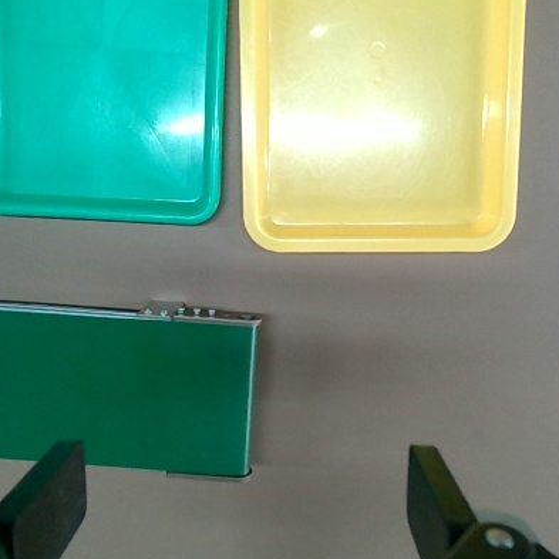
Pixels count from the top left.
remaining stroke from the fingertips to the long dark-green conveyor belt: 35.1 cm
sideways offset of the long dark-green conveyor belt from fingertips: 21.9 cm to the left
